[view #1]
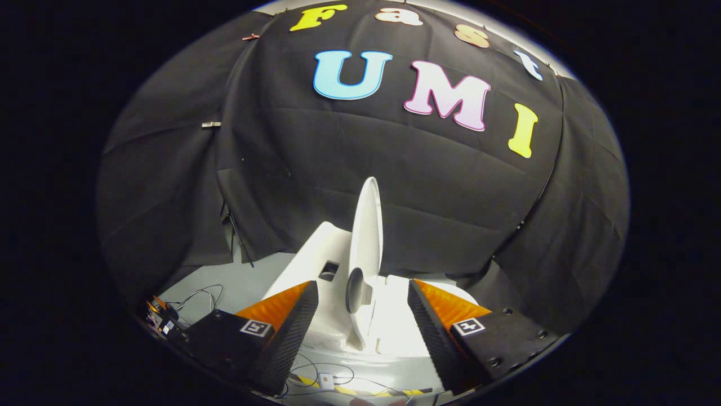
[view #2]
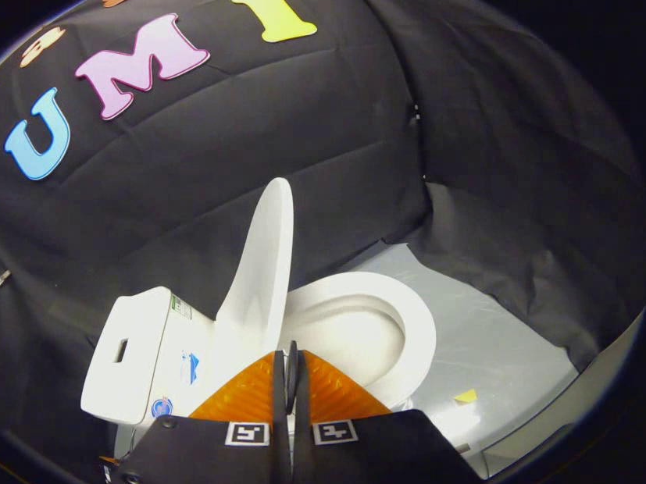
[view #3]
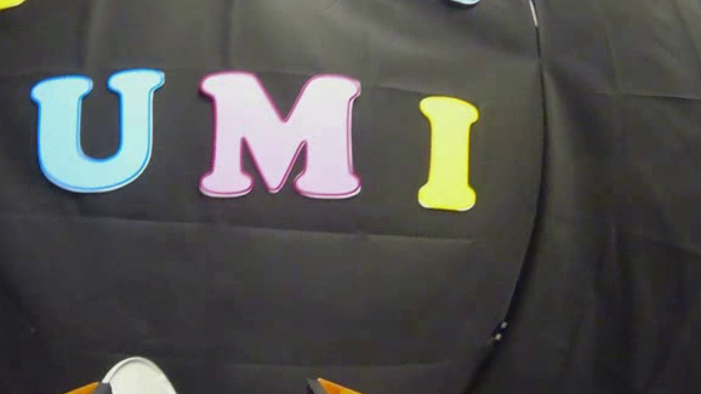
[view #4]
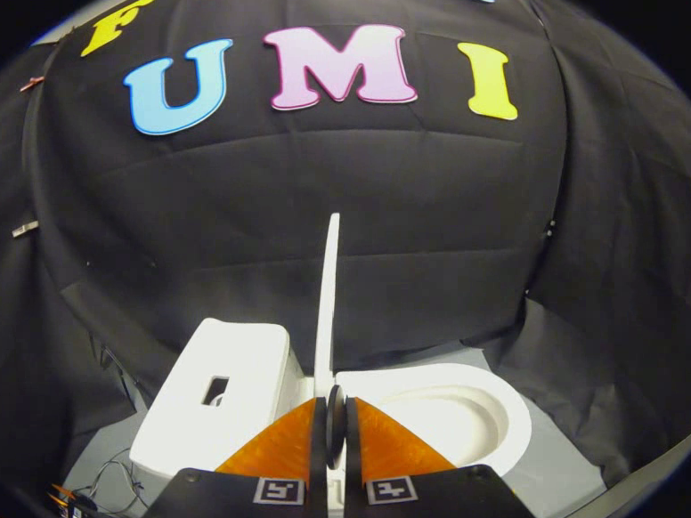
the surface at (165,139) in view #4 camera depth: 63 cm
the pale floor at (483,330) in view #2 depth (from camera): 82 cm
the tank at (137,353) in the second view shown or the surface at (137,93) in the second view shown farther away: The surface at (137,93) in the second view shown
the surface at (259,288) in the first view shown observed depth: 116 cm
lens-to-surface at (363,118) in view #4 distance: 68 cm
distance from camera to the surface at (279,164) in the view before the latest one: 88 cm
